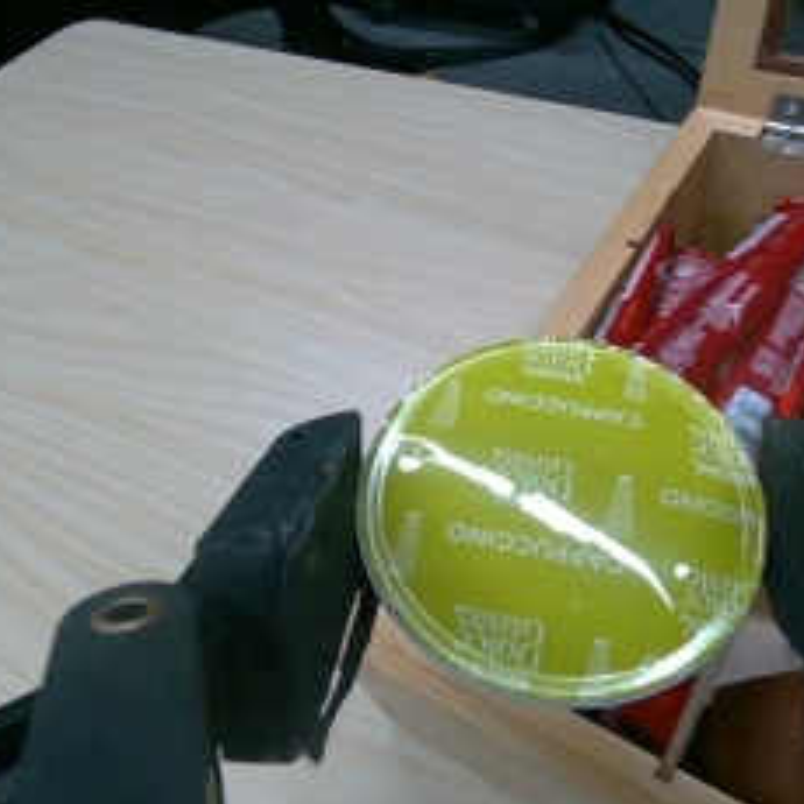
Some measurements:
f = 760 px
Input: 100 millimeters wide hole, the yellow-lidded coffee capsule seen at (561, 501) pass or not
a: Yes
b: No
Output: a
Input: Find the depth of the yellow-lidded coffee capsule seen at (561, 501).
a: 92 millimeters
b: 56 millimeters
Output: a
